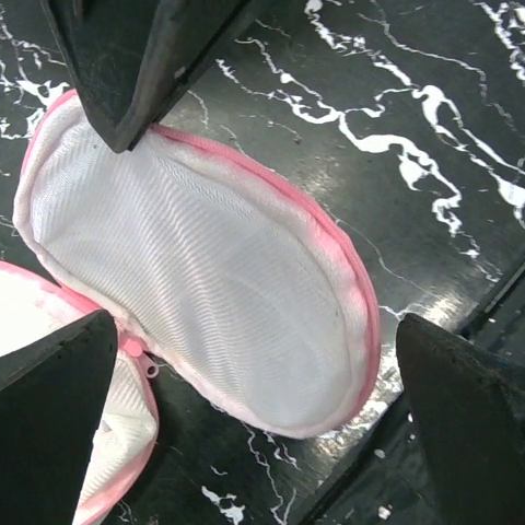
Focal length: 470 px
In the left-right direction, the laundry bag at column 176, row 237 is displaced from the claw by 0.9 inches to the left.
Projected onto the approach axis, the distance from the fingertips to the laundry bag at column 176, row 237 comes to 0.7 inches.
